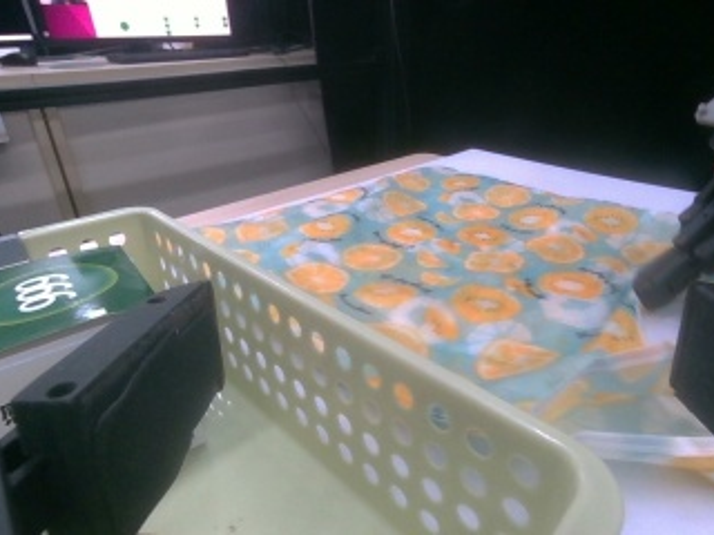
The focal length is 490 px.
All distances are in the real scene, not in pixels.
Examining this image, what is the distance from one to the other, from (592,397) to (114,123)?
1.542 m

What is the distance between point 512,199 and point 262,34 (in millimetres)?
1726

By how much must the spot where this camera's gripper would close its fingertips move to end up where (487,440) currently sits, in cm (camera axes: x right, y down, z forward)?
(1.8, 4.2, 2.4)

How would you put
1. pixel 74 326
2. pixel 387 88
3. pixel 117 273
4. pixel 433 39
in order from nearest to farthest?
pixel 74 326 < pixel 117 273 < pixel 433 39 < pixel 387 88

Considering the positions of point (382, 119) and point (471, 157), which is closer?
point (471, 157)

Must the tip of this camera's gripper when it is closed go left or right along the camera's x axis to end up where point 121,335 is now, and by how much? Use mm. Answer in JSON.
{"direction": "left", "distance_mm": 55}

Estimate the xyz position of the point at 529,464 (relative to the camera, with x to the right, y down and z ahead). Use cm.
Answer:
(4.7, 5.3, 12.7)

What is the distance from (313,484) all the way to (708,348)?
174 millimetres

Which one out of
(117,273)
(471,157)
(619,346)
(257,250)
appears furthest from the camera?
(471,157)

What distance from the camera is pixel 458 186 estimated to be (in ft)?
1.795

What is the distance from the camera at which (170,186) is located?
161.5 cm

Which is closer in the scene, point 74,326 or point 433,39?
point 74,326

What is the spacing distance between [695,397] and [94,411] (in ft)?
0.309

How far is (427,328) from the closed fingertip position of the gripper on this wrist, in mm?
202

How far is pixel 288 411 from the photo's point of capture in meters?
0.226

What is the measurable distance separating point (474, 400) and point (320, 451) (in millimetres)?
101

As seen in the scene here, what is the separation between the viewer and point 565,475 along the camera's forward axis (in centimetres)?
11.8

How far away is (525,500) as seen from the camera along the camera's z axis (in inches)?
5.16

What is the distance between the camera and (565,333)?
299mm

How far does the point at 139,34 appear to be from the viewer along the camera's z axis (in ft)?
5.568

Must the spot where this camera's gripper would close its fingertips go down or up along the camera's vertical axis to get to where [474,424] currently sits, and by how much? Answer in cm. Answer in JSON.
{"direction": "down", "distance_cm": 3.8}

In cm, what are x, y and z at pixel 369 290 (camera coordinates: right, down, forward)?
(1.0, 1.7, 35.1)

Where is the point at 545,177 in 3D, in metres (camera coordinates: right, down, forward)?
(0.235, -0.112, 0.584)

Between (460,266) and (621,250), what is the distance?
14.1 cm

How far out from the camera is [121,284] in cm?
21.6

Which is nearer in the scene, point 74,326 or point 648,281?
point 74,326

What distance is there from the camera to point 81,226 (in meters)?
0.282
